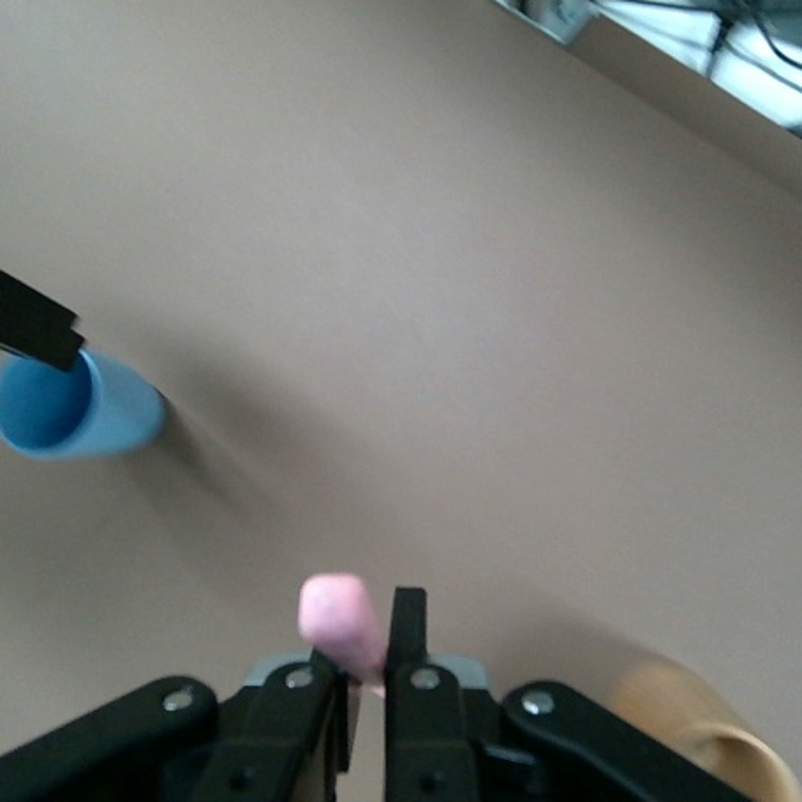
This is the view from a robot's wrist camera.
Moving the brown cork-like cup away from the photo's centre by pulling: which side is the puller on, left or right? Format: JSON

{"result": "right"}

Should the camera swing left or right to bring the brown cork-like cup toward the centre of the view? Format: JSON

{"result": "right"}

